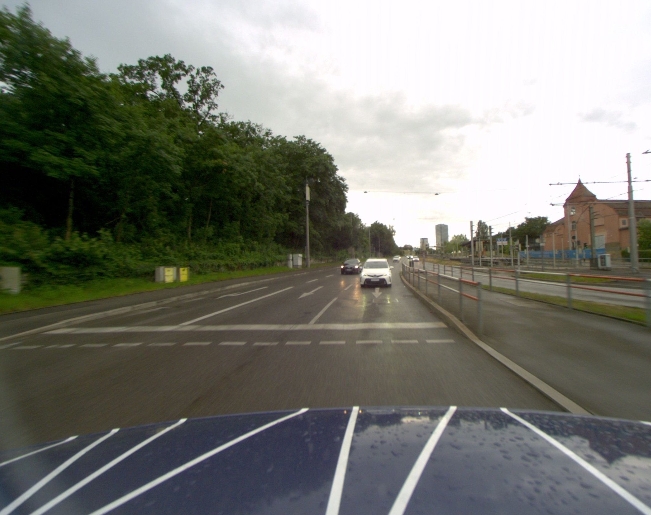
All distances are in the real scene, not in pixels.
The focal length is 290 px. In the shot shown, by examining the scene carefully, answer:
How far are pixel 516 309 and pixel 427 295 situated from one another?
13.3 ft

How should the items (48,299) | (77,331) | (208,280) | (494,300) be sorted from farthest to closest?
(208,280), (48,299), (494,300), (77,331)

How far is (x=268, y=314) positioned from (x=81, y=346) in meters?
4.24

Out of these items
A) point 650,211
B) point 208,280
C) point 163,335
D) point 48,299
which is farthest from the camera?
point 650,211

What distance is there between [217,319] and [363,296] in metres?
6.23

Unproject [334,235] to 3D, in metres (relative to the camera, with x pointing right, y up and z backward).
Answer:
(2.07, 4.40, -57.58)

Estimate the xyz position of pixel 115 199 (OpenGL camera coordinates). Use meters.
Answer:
(-14.33, 3.97, -21.73)

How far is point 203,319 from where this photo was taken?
899cm

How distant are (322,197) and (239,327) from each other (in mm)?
40816

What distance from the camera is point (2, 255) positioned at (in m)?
12.3

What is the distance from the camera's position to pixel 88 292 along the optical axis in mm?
14091

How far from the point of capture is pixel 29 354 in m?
6.44

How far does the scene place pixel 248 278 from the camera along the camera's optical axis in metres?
23.8

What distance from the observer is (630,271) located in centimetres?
2334

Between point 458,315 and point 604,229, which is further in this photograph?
point 604,229

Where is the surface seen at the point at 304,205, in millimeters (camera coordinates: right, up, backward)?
(-2963, 7763, -44064)

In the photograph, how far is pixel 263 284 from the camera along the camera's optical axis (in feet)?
64.8

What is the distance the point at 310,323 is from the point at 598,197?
8715 cm

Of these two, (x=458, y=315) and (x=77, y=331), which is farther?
(x=77, y=331)

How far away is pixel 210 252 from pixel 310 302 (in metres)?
18.2

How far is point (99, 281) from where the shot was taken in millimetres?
15295

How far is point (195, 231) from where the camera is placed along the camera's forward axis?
96.7 feet

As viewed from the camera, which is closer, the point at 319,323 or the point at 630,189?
the point at 319,323
